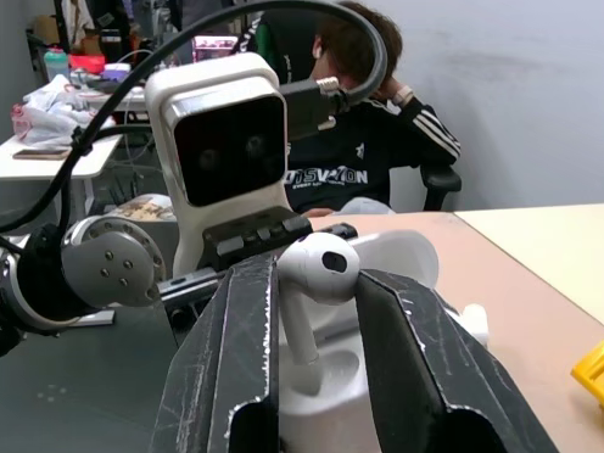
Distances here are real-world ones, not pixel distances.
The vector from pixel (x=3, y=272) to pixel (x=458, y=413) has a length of 0.299 m.
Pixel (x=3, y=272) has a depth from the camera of 0.282 m.
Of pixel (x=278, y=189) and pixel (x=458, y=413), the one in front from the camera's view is pixel (x=458, y=413).
